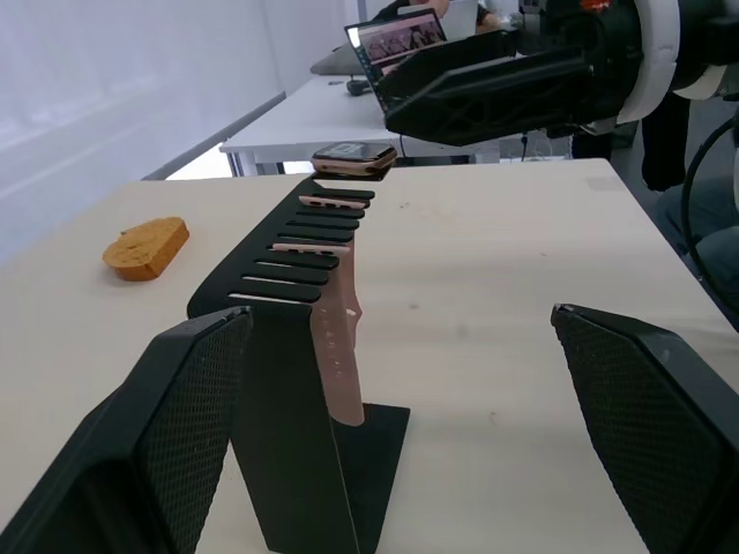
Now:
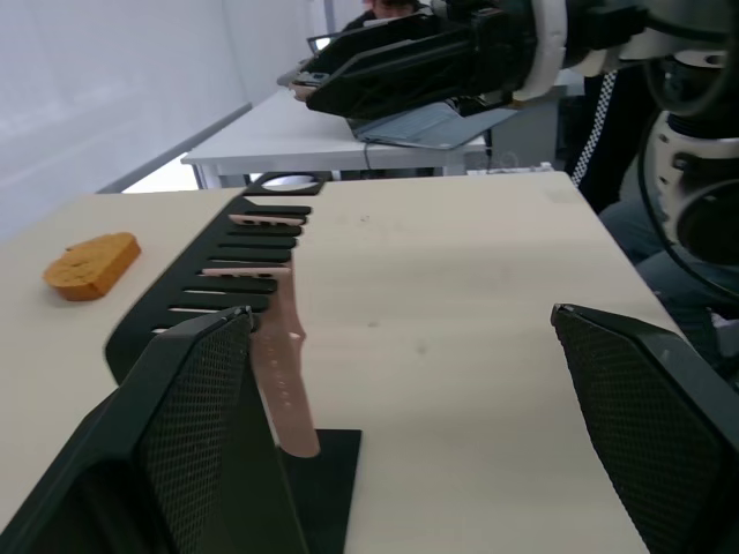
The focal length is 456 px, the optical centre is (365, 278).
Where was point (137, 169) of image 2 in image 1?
[178, 157]
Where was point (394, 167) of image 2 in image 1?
[428, 155]
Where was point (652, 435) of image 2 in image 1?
on the gripper
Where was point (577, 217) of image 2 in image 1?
[618, 205]
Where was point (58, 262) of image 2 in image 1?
[115, 245]
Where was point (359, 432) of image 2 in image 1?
[408, 410]
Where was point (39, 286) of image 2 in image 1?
[100, 267]
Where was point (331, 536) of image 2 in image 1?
[384, 500]
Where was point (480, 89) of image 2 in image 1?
moved
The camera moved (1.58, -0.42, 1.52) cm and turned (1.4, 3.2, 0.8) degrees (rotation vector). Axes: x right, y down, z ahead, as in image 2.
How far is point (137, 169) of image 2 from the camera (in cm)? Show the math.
In image 1: (178, 157)
Lens distortion: small
With the camera's turn undone = (178, 157) rotated by (-1.4, -3.2, -0.8) degrees = (147, 169)
Disparity in x = 147 - 137 = 10 px
Pixels from centre = 147 - 365 = -218 px
Depth = (focal length × move right - pixels from centre × move ahead) / disparity = (456 × 1.58 - (-218) × 1.52) / 10 = (720.48 - (-331.36)) / 10 = 1051.84 / 10 = 105.2 cm
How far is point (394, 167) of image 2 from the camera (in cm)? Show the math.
In image 1: (428, 155)
Lens distortion: small
With the camera's turn undone = (428, 155) rotated by (-1.4, -3.2, -0.8) degrees = (400, 167)
Disparity in x = 400 - 394 = 6 px, too small to triangulate
Estimated depth ≈ 90.2 cm
